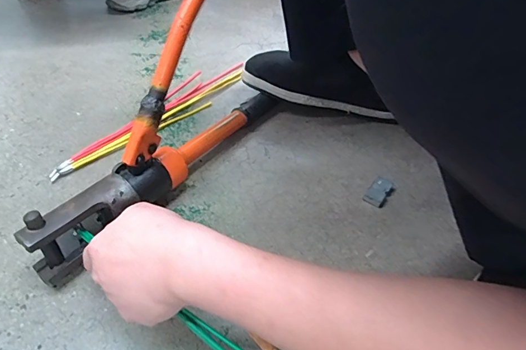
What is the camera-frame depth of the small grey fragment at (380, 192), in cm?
49.4
